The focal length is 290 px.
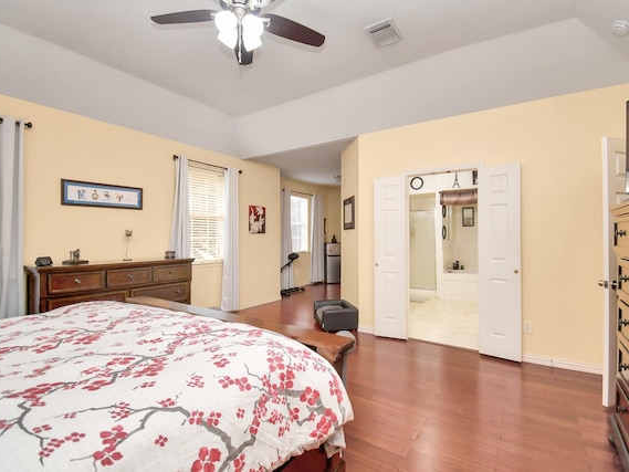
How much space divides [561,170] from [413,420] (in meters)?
2.61

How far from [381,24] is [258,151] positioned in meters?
2.73

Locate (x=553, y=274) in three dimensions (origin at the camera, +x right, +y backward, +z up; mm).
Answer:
(2287, -2716, -370)

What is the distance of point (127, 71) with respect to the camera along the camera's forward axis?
332 centimetres

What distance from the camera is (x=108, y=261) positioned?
3.37m

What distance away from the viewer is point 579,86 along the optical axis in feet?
8.46

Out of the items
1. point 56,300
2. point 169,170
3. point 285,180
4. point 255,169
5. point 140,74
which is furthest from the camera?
point 285,180

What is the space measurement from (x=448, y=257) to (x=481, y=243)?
330 cm

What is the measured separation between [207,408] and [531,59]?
3.54 m

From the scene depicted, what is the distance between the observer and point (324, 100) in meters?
3.77

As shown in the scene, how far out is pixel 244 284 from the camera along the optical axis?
500 cm

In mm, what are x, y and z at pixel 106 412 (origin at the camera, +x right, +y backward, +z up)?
(-495, -698, -422)

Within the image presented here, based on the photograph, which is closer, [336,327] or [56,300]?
[56,300]

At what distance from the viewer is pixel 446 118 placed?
126 inches

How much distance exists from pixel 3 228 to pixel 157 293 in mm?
1412

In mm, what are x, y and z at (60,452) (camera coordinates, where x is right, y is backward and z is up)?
(-500, -578, -427)

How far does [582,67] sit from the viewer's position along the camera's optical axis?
8.13ft

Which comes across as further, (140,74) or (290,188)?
(290,188)

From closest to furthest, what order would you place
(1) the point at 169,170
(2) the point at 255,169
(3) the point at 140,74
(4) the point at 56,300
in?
1. (4) the point at 56,300
2. (3) the point at 140,74
3. (1) the point at 169,170
4. (2) the point at 255,169

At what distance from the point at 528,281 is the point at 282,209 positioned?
4.80 meters

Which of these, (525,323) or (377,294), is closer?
(525,323)

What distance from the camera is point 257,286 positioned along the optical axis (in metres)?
5.25

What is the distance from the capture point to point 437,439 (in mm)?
1709
